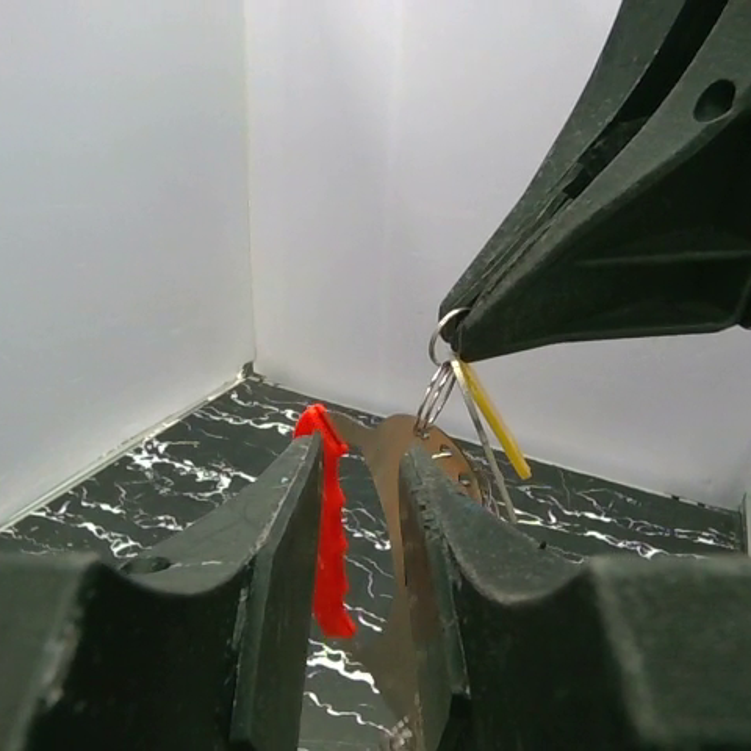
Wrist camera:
What is the current distance between the fingertips and the yellow key?
=> 4.0 centimetres.
